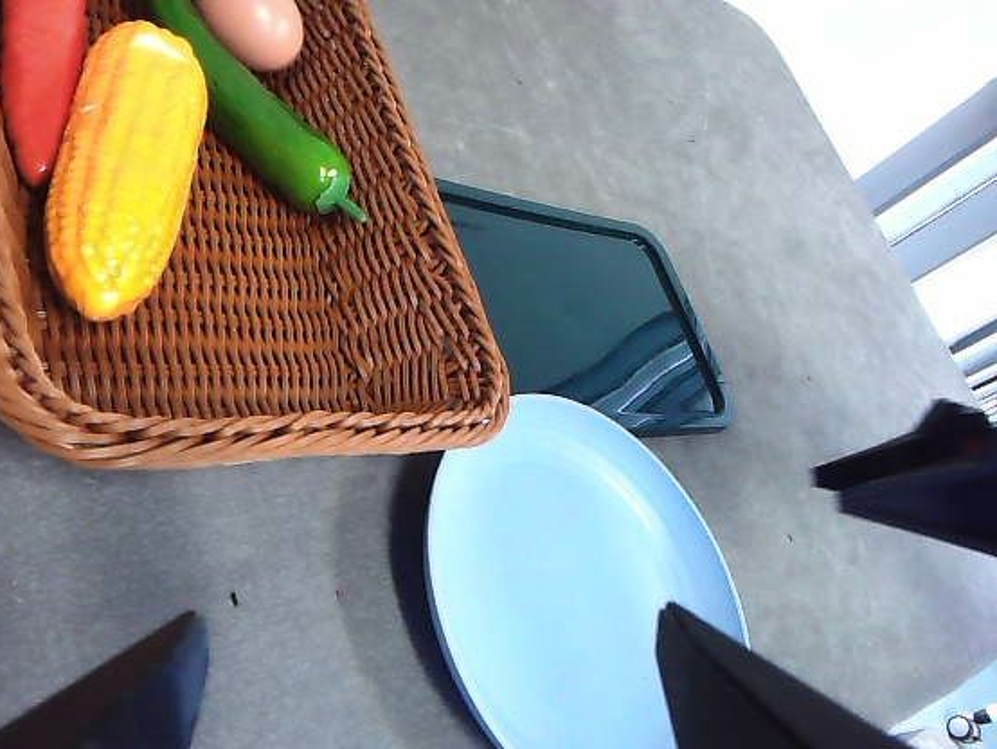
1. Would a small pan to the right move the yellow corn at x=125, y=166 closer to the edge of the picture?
Yes.
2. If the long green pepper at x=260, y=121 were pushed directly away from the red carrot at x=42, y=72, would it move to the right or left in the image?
Right.
